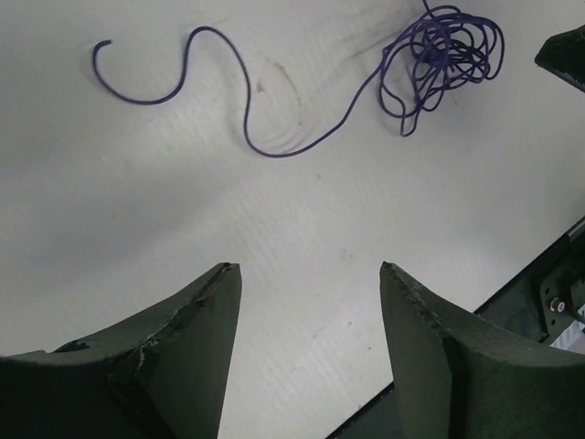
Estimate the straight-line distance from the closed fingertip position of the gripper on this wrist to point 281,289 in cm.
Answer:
10.1

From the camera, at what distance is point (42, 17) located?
0.173 metres

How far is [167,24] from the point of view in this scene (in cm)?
19.2

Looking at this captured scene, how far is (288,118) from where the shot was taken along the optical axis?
0.226 meters

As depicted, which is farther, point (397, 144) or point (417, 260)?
point (417, 260)

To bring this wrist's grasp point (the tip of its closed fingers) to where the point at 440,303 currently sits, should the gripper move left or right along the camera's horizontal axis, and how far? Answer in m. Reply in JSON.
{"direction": "right", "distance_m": 0.032}

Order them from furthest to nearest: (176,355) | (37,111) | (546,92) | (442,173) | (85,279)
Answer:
(546,92)
(442,173)
(85,279)
(37,111)
(176,355)

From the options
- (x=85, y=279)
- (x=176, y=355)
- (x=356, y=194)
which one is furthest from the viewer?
(x=356, y=194)

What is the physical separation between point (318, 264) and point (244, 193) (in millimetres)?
68

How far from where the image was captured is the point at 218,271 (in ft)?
0.432

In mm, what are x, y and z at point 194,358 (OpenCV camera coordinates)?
(-23, 33, 95)

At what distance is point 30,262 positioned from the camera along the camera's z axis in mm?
190

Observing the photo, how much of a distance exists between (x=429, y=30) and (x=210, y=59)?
140mm

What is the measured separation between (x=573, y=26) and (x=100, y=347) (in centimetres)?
39.0

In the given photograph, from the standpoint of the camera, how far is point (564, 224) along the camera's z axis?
13.92 inches

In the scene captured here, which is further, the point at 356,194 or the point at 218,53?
the point at 356,194

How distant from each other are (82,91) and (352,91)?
0.472 ft

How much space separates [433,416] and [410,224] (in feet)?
0.682

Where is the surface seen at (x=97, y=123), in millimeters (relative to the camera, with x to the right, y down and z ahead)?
(-92, -45, 189)

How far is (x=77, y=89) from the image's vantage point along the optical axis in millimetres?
183

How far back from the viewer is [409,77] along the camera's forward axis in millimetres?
253

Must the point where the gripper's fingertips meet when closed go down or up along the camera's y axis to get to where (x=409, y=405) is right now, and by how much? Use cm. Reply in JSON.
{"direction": "down", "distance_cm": 2.9}

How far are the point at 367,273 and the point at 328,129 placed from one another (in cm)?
10.2

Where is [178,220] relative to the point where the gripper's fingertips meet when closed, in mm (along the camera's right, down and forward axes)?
(-66, -20, 64)

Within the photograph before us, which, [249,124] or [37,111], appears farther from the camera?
[249,124]

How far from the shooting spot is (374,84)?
0.243 metres

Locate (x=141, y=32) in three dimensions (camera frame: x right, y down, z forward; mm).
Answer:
(-71, -88, 188)
